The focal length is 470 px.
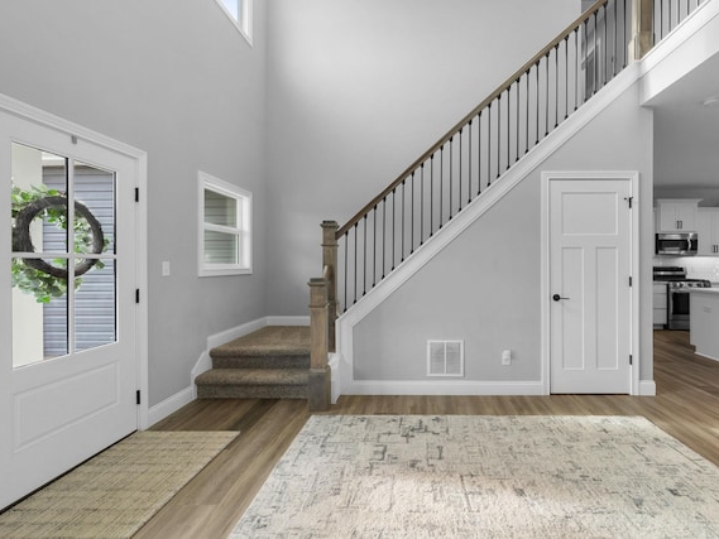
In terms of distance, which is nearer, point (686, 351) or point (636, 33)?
point (636, 33)

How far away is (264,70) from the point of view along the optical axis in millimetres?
6318

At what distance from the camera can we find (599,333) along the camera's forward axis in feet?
15.0

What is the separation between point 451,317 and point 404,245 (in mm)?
1848

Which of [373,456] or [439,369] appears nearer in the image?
[373,456]

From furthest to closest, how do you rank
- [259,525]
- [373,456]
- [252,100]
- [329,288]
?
[252,100] → [329,288] → [373,456] → [259,525]

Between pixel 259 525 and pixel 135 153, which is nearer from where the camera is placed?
pixel 259 525

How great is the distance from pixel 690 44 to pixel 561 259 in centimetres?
198

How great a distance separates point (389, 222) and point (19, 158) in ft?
14.5

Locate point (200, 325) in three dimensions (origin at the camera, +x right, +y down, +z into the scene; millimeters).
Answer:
(-1546, 539, 4480)

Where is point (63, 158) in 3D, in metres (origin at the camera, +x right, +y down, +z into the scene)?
(-1.81, -0.68, 2.80)

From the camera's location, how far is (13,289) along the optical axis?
2.45 m

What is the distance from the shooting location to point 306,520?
7.72ft

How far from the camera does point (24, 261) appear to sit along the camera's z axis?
254cm

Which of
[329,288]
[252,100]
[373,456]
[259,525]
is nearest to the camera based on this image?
[259,525]

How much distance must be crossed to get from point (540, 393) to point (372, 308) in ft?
6.00

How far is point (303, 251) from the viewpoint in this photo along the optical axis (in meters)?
6.38

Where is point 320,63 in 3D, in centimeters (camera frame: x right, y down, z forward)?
(-54, -281, 634)

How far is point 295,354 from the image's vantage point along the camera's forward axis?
4.69m

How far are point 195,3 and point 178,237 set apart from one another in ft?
7.30

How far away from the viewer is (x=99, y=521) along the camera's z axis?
2307 millimetres

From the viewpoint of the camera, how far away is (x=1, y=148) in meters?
2.36

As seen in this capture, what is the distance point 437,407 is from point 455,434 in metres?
0.70
